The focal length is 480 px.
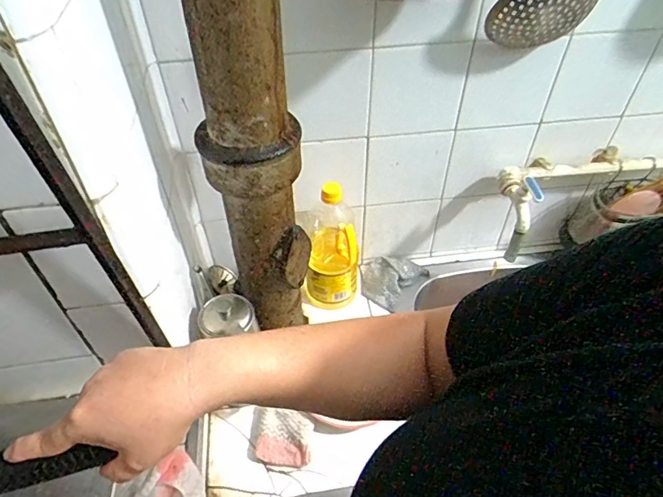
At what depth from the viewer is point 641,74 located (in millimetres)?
779

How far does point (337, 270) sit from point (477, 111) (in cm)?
37.2

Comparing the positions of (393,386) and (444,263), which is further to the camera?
(444,263)

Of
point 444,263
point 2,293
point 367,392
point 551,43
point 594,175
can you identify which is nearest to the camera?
point 367,392

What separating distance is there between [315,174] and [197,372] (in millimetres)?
581

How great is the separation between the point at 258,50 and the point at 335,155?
0.353 meters

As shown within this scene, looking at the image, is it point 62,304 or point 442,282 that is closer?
point 62,304

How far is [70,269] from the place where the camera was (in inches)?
20.46

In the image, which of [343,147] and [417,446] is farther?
[343,147]

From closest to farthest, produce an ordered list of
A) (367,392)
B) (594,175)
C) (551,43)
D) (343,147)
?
(367,392), (551,43), (343,147), (594,175)

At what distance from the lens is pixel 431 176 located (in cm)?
90.0

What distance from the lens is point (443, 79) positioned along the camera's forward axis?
0.746m

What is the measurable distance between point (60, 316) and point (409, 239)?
2.218 feet

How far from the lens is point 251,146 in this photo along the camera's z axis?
57.4cm

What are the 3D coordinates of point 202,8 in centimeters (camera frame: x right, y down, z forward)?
(-12.5, -23.3, 46.2)

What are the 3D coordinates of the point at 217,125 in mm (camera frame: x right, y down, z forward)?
(-135, -145, 563)

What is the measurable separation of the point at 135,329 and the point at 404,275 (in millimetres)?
566

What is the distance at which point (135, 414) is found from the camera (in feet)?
1.075

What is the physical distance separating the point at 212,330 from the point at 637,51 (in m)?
0.784

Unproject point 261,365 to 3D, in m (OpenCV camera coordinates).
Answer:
(-0.052, 0.087, 0.353)

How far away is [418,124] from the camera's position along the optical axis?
844 millimetres

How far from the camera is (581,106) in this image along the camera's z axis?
31.94 inches

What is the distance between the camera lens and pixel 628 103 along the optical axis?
818mm
